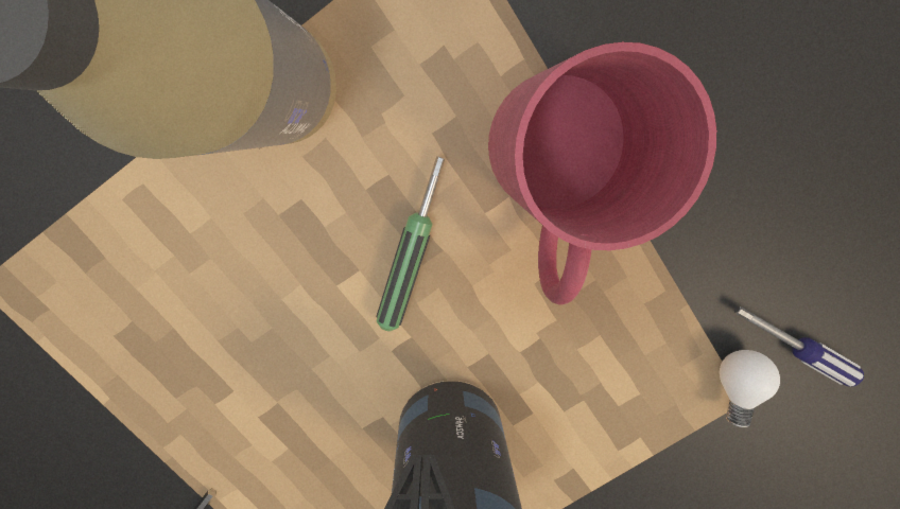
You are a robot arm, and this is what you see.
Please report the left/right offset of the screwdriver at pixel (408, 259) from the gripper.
Left: 1.3cm
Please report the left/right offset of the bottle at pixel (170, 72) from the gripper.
Left: 6.1cm
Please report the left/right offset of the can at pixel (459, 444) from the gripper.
Right: 1.4cm
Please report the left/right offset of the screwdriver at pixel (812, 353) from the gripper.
Right: 23.3cm
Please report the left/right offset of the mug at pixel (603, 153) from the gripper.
Right: 9.6cm
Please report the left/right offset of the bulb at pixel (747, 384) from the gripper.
Right: 18.6cm
